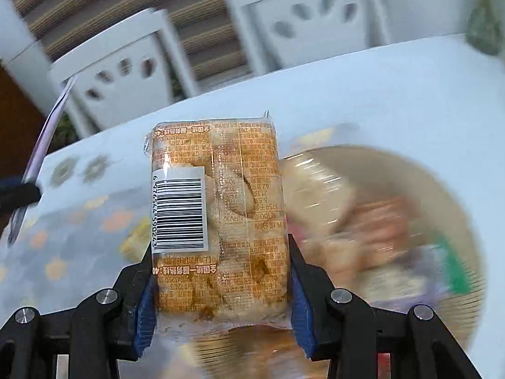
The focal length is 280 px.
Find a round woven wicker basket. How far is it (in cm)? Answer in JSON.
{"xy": [381, 173], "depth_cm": 25.8}
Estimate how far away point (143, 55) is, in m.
0.66
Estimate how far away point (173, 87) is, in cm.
72.4
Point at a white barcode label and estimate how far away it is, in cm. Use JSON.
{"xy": [178, 190], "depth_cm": 9.5}
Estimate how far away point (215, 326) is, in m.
0.09
